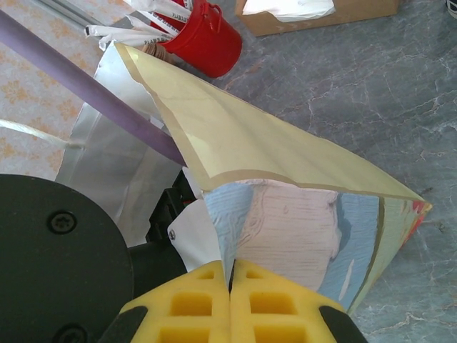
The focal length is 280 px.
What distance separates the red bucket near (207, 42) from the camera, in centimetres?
41.4 centimetres from the camera.
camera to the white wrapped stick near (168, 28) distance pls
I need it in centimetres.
About 40.8 centimetres.
